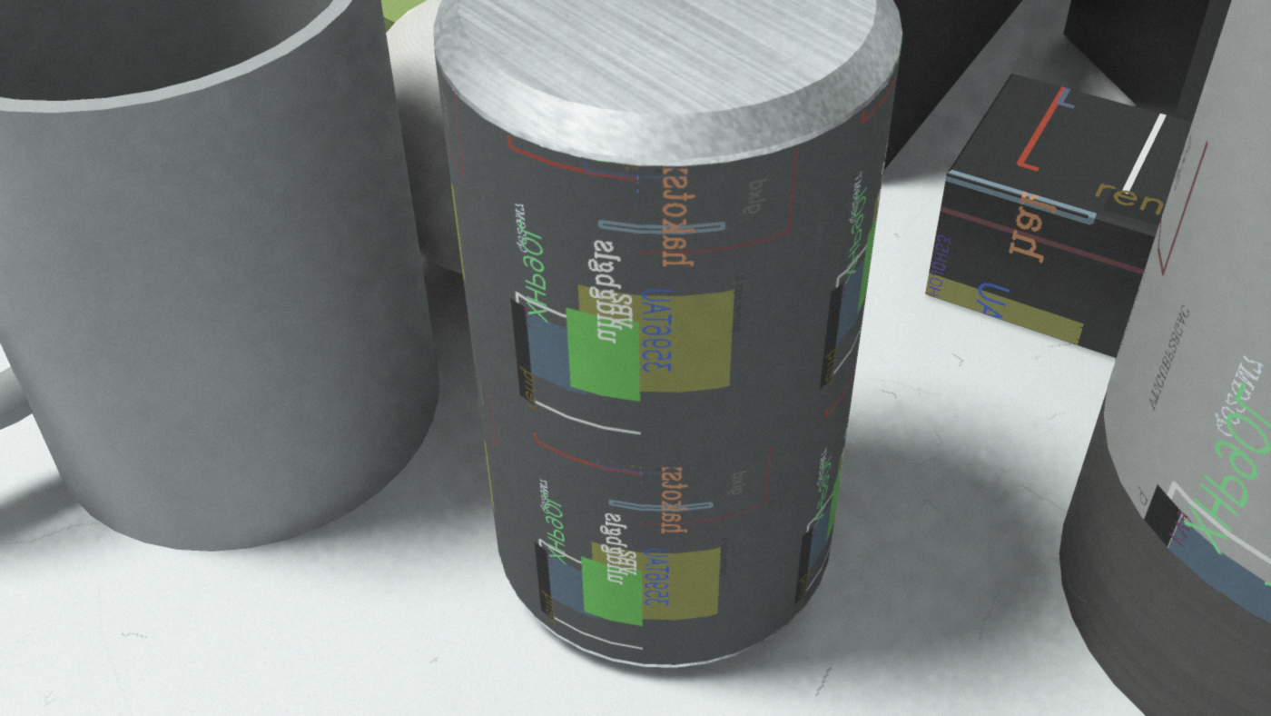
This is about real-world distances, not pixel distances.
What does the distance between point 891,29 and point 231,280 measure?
0.380 feet

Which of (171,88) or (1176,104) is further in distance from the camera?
(1176,104)

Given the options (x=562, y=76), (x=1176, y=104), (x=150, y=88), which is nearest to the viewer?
(x=562, y=76)

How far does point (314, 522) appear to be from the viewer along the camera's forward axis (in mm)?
283

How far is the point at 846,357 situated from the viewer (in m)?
0.22

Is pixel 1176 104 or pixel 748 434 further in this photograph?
pixel 1176 104

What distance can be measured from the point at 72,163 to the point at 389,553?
102 mm

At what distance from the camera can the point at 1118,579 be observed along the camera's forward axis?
24.6 cm

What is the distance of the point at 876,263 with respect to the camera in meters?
0.34

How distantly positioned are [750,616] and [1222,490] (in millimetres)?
82

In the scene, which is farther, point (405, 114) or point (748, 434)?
point (405, 114)

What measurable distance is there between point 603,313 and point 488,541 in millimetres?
99

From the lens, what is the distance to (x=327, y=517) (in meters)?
0.28

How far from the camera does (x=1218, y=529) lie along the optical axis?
0.22 m

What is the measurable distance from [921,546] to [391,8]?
0.19 m

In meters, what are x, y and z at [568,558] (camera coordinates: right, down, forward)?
(-0.011, 0.034, 0.241)

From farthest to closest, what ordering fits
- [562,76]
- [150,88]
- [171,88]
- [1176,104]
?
[1176,104]
[150,88]
[171,88]
[562,76]

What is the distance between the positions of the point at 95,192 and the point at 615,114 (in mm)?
91

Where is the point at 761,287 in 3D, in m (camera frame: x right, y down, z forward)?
(0.017, -0.010, 0.194)

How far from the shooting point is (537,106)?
7.09 inches

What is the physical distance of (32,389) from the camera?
0.26 m

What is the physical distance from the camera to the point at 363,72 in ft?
0.78

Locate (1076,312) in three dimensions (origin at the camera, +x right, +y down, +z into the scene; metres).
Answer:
(0.098, -0.010, 0.314)
